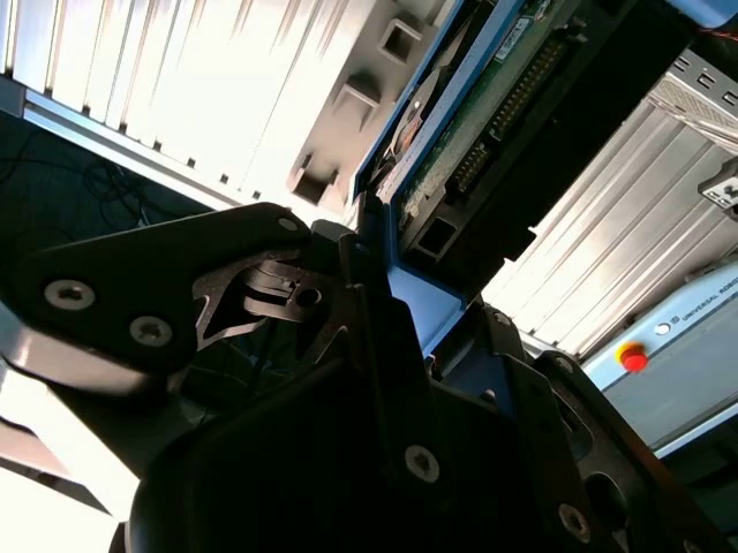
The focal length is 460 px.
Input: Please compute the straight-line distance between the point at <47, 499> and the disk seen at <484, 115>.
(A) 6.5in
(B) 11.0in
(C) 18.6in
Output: (C) 18.6in
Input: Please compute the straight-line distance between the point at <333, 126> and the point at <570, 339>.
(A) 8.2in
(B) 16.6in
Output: (B) 16.6in
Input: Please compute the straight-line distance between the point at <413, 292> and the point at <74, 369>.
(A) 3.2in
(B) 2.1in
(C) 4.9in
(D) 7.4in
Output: (A) 3.2in
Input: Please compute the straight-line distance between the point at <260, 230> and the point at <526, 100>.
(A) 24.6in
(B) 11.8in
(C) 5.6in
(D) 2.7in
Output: (D) 2.7in
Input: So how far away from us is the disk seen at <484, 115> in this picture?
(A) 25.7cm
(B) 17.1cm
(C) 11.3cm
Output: (C) 11.3cm
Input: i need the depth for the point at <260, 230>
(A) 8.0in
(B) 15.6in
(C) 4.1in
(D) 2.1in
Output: (C) 4.1in
